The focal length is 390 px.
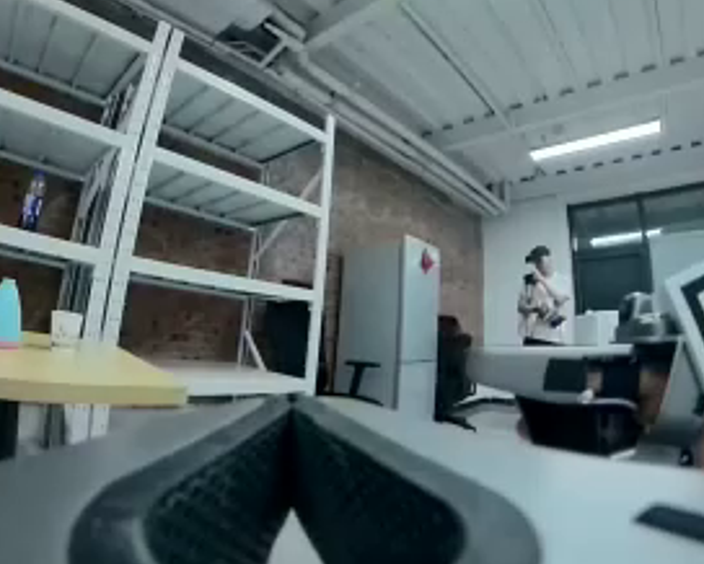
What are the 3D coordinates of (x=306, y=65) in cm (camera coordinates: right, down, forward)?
(-26.9, -139.1, 225.1)

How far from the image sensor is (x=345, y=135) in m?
3.21

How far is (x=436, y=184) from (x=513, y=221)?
5.375ft

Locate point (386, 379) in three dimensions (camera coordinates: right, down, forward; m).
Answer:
(0.231, 0.636, 2.593)

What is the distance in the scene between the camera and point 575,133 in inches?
147.81

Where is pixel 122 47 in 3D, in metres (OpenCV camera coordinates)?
(-0.901, -0.912, 1.195)

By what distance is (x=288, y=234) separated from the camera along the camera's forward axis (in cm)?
266.7

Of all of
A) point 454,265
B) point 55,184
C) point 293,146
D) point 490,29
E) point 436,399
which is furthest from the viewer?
point 454,265

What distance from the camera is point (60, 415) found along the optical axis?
4.098 feet

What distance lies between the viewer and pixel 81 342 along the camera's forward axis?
935 millimetres

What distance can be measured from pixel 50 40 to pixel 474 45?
8.968 feet

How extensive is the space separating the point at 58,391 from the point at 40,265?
133.7cm

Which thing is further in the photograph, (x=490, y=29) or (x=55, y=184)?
(x=490, y=29)

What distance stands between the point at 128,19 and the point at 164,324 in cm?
178.6

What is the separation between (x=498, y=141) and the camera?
13.102 ft

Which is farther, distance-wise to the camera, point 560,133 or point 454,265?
point 454,265

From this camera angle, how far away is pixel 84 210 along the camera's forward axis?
149.9 cm

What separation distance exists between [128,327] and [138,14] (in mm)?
1759

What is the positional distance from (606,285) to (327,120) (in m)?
4.42

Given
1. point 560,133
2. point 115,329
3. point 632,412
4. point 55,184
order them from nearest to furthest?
1. point 632,412
2. point 115,329
3. point 55,184
4. point 560,133

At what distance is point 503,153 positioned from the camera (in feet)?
14.18

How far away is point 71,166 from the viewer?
144.1 centimetres

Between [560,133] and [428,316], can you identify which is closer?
[428,316]
